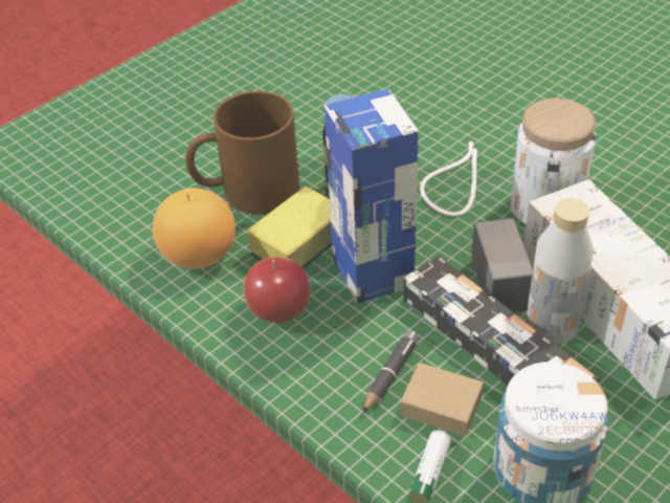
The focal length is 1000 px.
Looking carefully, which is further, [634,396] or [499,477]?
[634,396]

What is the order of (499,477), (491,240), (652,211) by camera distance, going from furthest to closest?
(652,211), (491,240), (499,477)

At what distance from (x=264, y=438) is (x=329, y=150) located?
0.87 m

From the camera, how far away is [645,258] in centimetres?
92.9

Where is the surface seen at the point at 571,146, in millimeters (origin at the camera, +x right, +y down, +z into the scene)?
(233, -104, 982)

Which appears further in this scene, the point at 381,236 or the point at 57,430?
the point at 57,430

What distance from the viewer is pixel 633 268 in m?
0.92

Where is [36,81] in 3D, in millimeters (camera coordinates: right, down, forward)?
(-745, -424, 2483)

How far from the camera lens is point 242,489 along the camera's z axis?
1.63 metres

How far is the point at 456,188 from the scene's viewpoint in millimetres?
1119

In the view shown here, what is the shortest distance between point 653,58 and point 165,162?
25.06 inches

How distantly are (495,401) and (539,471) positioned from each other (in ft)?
0.42

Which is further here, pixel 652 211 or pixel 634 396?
pixel 652 211

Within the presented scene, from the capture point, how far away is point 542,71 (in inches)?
50.09

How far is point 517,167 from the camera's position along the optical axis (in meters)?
1.03

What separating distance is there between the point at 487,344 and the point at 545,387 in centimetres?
12.4

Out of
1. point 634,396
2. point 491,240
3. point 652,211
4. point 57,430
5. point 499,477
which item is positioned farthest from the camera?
point 57,430

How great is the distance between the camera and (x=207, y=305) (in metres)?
1.01

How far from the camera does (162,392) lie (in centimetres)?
177.4

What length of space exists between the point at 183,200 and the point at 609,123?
526 millimetres

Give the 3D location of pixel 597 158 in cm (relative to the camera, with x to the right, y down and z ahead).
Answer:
(30.1, -10.6, 114.6)

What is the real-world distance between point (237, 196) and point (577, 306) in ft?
1.27

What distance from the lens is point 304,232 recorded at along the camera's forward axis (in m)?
1.02
